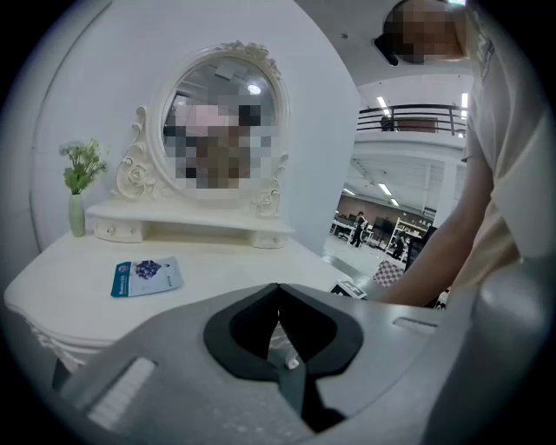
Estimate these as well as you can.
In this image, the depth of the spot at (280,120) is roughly 0.538m.
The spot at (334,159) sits 0.829m from the camera.
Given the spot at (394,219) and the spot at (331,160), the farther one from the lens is the spot at (394,219).
